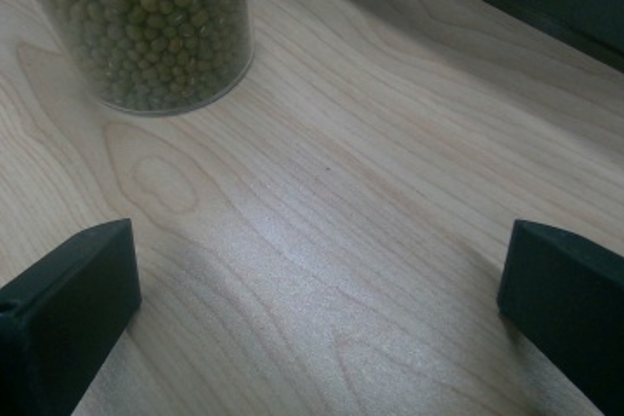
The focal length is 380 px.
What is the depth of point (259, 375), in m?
0.08
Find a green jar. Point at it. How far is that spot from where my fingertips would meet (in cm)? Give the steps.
Where the fingertips would meet: at (313, 230), depth: about 11.2 cm
Green jar: at (160, 51), depth: about 10.0 cm
Ahead = object depth - fingertip depth = 10.0 - 11.2 = -1.2 cm
Right of the fingertips: about -4.2 cm
Down from the fingertips: about -4.9 cm
Distance = sqrt(ahead^2 + right^2 + down^2) = sqrt((-1.2)^2 + (-4.2)^2 + (-4.9)^2) = 6.6 cm
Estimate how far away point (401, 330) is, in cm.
8.7
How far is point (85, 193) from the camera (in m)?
0.11
